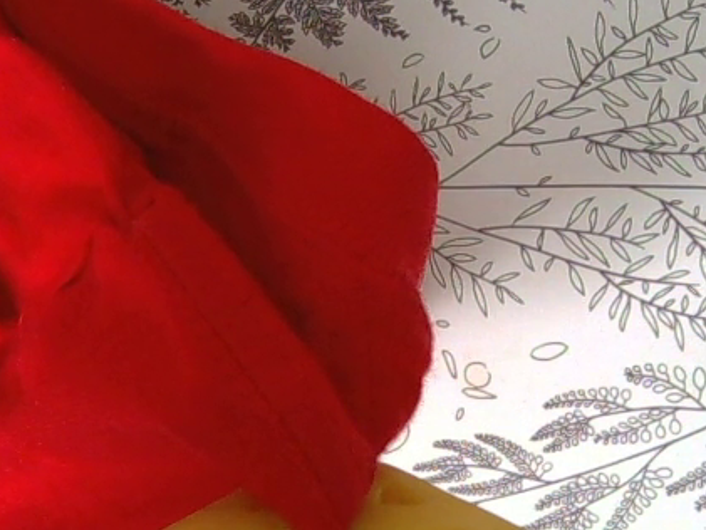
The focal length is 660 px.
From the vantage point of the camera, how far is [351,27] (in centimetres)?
14.6

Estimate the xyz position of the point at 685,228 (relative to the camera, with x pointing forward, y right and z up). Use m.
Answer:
(0.143, 0.071, 0.008)

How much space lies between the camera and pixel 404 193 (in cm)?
13.0

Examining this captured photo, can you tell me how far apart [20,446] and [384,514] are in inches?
3.77

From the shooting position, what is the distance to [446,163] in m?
0.147

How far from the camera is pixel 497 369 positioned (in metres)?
0.149

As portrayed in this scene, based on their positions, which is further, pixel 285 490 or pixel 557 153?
pixel 557 153

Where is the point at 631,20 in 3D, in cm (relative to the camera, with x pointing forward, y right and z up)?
(14.1, 5.9, 5.2)

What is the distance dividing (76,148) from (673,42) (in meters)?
0.129

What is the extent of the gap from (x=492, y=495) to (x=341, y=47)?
107 millimetres

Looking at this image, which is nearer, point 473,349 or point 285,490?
point 285,490

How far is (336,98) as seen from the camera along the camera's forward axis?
0.442 feet

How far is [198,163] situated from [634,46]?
0.316ft

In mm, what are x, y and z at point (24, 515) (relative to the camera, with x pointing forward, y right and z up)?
(140, -72, -55)

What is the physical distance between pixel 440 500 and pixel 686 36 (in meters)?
0.115

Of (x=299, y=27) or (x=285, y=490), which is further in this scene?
(x=299, y=27)

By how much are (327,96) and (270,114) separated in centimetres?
1.2

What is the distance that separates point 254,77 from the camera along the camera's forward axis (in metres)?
0.137

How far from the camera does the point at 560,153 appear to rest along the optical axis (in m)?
0.144

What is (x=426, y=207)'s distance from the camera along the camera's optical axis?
13.3 centimetres

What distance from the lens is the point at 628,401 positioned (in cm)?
14.7
